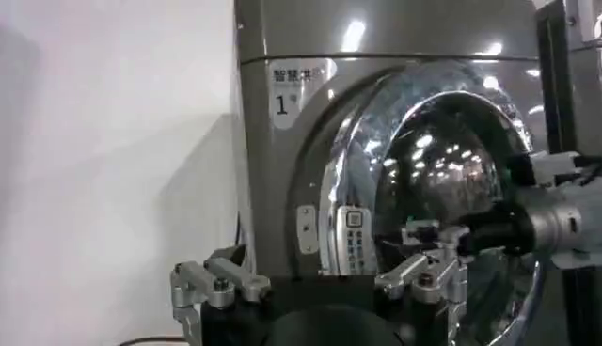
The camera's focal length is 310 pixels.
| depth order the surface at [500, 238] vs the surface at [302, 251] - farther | The surface at [302, 251] |
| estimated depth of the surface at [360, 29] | 22.7 in |
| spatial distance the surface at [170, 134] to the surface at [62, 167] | 15.3 in |
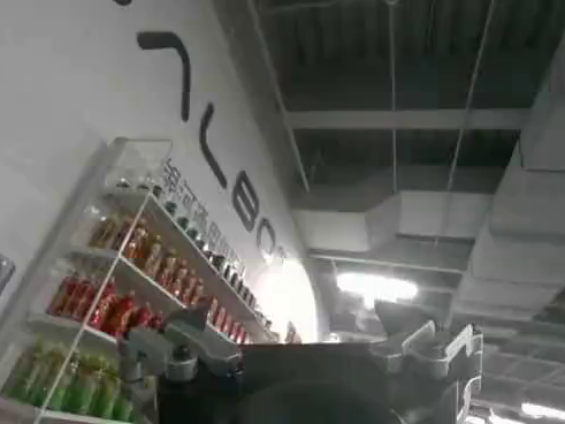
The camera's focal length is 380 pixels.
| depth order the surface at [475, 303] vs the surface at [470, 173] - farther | The surface at [475, 303] |
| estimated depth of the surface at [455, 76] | 153.1 in |
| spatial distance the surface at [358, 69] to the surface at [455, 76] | 39.3 in |
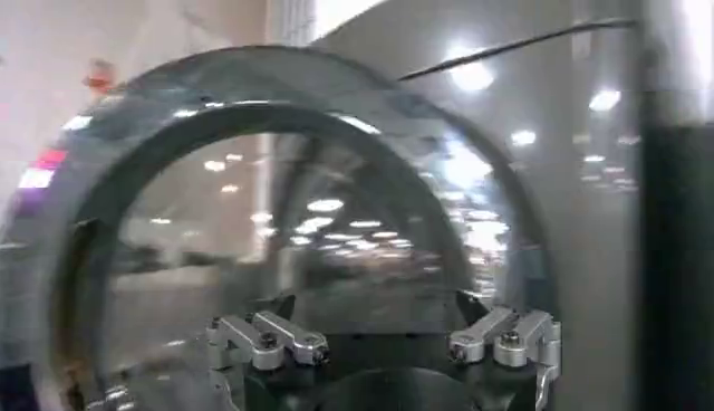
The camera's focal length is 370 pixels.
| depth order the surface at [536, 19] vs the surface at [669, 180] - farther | The surface at [536, 19] |
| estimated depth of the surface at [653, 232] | 13.9 in |
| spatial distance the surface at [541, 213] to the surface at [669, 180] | 4.5 in |
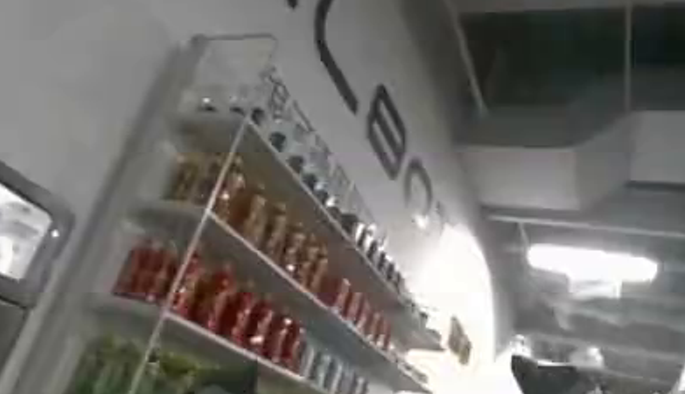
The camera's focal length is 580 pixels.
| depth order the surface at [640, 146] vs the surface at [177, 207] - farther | The surface at [640, 146] |
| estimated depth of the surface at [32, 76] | 62.3 in |
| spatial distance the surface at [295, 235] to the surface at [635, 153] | 148.2 in |
